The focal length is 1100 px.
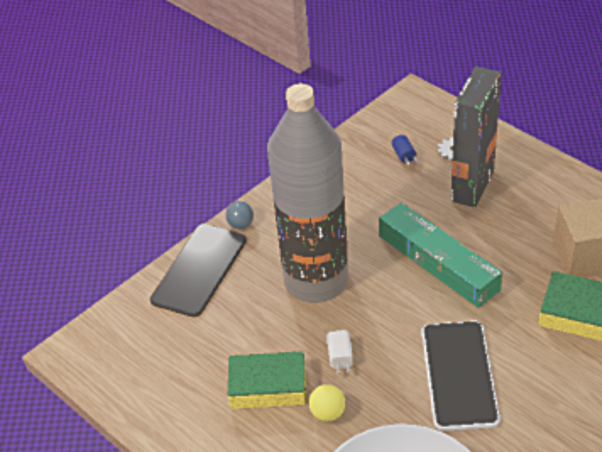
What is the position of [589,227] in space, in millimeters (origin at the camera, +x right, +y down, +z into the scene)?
(370, 2, 1406)

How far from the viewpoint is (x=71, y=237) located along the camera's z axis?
2454 mm

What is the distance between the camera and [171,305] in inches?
57.02

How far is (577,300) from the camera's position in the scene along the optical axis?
4.511 feet

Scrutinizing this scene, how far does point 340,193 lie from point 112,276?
112.4 cm

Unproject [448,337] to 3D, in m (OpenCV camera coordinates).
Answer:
(0.186, 0.140, 1.377)

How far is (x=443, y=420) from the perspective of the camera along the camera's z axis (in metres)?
1.289

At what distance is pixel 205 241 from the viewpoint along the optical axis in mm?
1528

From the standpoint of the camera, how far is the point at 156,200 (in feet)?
8.269

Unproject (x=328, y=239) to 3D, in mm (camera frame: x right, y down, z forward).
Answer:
(35, 17, 1370)

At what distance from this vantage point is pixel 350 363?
135.7cm

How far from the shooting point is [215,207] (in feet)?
8.174

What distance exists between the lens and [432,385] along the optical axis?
132.7 cm

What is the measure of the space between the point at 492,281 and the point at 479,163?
0.587ft
